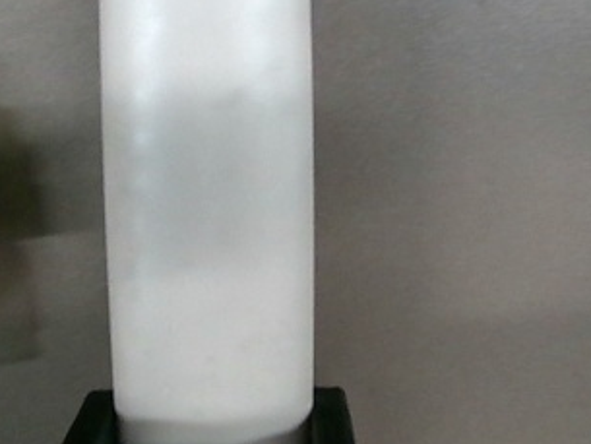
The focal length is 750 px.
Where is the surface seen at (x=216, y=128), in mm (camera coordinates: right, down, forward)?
(-14, -16, 129)

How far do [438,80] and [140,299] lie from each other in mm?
92

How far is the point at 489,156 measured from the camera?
0.19m

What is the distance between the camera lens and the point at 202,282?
0.13 meters

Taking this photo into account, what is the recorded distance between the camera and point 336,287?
0.20 m

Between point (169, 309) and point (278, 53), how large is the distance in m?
0.05

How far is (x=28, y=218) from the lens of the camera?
195 mm

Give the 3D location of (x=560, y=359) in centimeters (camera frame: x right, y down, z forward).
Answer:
(6.7, 3.5, 19.7)

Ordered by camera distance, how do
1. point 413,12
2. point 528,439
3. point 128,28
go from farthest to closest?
point 528,439 → point 413,12 → point 128,28

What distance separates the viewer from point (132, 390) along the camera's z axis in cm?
14.2

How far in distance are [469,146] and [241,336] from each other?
0.270 feet

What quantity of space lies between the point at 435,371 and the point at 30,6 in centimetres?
13.9

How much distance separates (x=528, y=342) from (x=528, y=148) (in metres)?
0.05

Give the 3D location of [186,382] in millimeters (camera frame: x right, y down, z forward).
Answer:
(-20, 29, 137)

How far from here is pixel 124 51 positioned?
13.0 cm

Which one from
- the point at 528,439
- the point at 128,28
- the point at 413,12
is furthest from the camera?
the point at 528,439

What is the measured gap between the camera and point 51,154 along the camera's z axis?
0.627ft

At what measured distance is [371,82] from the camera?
184 mm

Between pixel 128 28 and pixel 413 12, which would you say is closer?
pixel 128 28

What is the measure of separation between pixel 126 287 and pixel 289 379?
0.04 meters

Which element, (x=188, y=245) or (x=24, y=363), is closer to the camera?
(x=188, y=245)

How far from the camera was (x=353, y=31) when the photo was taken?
0.18 metres
